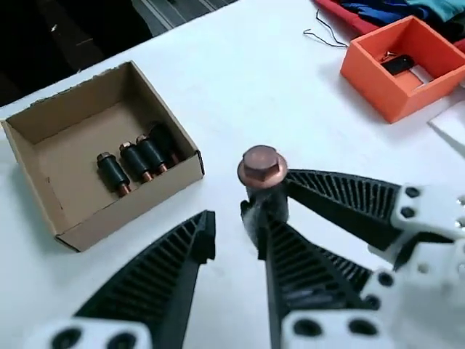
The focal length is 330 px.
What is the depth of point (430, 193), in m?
0.139
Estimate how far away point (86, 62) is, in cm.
122.0
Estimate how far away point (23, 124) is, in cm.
37.1
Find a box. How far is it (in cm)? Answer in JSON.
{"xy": [51, 149], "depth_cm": 40.1}
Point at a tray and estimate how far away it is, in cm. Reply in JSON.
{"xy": [378, 81], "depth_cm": 39.0}
